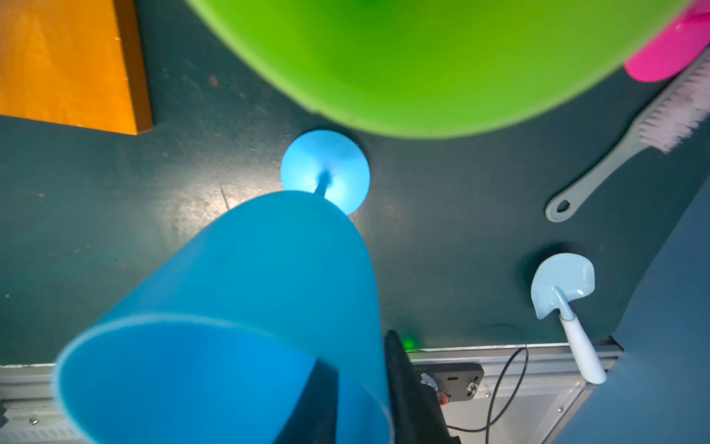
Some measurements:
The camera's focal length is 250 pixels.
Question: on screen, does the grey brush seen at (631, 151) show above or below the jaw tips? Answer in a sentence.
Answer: In the picture, the grey brush seen at (631, 151) is above the jaw tips.

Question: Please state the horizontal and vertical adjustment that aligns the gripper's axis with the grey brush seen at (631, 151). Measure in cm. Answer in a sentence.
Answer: The sideways and vertical offset from the gripper's axis to the grey brush seen at (631, 151) is 25.1 cm right and 2.9 cm up.

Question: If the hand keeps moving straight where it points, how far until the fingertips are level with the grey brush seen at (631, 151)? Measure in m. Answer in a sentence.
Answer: Moving straight along its axis, the tool tip reaches the level of the grey brush seen at (631, 151) after 0.165 m.

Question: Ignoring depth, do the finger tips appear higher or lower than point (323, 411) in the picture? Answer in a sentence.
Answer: The finger tips are higher in the picture.

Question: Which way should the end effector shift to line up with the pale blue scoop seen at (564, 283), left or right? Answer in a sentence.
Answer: Relative to the end effector, the pale blue scoop seen at (564, 283) falls on the right.

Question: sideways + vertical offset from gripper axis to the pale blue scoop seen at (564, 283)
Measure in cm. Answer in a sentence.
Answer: To line the gripper up with the pale blue scoop seen at (564, 283) in its own frame, it should move 24.2 cm right and 11.6 cm down.

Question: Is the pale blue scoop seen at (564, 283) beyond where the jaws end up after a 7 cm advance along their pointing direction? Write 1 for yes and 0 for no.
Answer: 1

